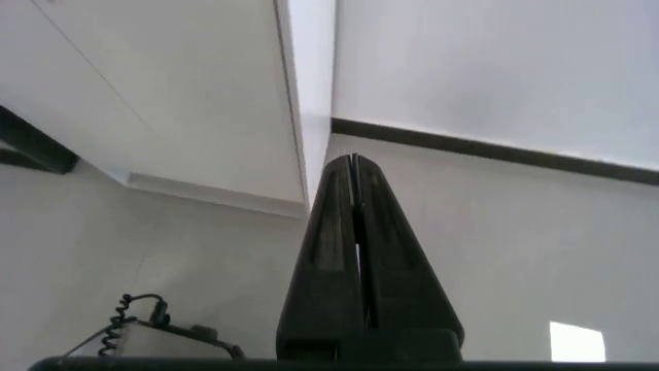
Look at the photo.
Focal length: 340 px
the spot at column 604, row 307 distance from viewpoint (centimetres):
98.2
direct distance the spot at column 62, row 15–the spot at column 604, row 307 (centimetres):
139.8
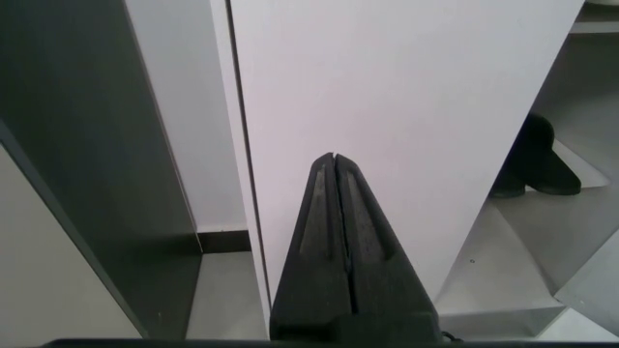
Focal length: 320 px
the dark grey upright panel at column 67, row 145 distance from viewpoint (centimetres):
33.4
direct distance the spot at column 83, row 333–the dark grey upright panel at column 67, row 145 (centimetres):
31.2
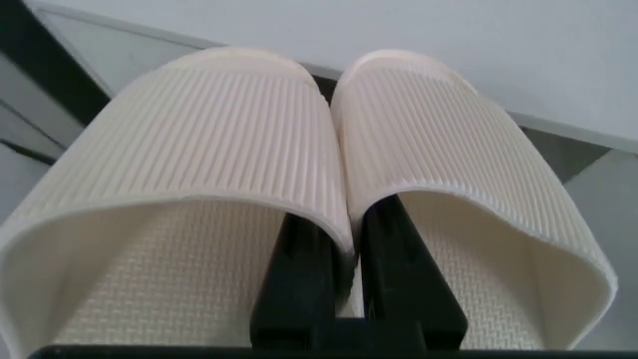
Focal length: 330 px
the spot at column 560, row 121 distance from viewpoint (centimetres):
27.4
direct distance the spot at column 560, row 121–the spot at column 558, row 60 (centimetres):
7.8
